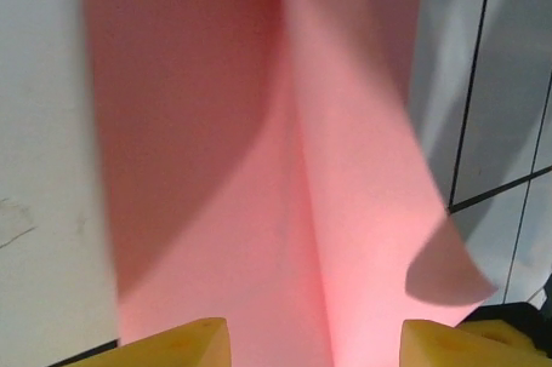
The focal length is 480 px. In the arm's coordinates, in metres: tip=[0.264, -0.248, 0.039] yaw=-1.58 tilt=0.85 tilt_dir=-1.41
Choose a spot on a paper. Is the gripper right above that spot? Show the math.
Paper: at (274, 204)
Going straight down, the gripper lands at: (215, 284)
Gap right in the picture ≈ 0.019 m
Gap up in the picture ≈ 0.015 m
Picture right, in the arm's axes = (cos(yaw), sin(yaw)) = (cos(-1.58), sin(-1.58)) = (-0.009, -1.000)
Picture up, in the arm's axes = (-sin(yaw), cos(yaw)) = (1.000, -0.009)
Move = gap right · picture right + gap up · picture up = 0.019 · (-0.009, -1.000) + 0.015 · (1.000, -0.009) = (0.015, -0.019) m
Target = tip + move = (0.264, -0.248) + (0.015, -0.019) = (0.279, -0.267) m
Length of the move = √(0.015² + (-0.019)²) = 0.024 m
Lined up (within 0.02 m)? 0.024 ≥ 0.02, so no
